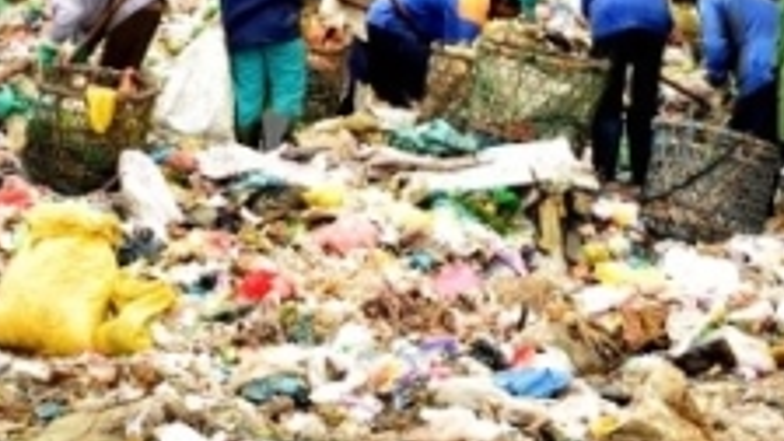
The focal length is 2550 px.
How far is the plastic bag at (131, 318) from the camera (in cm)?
740.6
